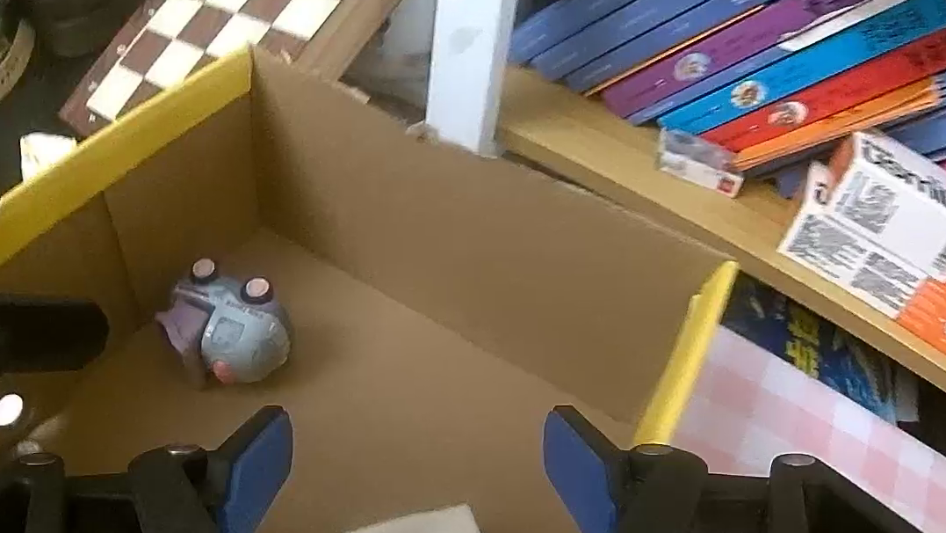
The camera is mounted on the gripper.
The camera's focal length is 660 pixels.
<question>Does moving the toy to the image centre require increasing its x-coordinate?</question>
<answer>yes</answer>
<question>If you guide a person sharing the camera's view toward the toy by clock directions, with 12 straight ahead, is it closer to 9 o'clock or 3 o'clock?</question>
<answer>9 o'clock</answer>
